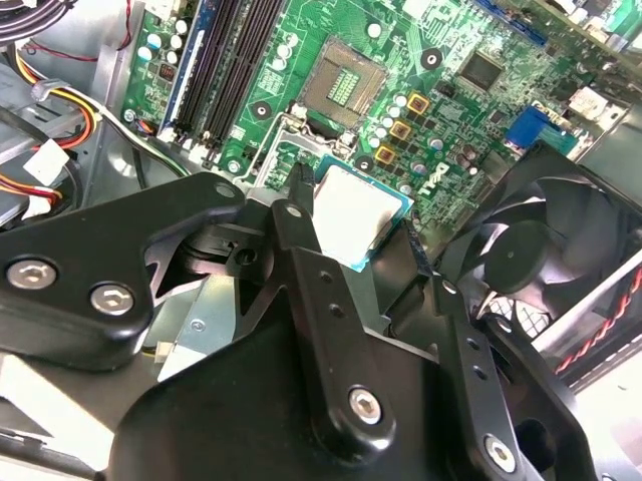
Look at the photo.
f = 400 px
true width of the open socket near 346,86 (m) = 0.041
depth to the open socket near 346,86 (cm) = 23.9
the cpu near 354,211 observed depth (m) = 0.149
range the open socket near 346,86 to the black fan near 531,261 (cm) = 14.4
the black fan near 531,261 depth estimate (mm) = 173
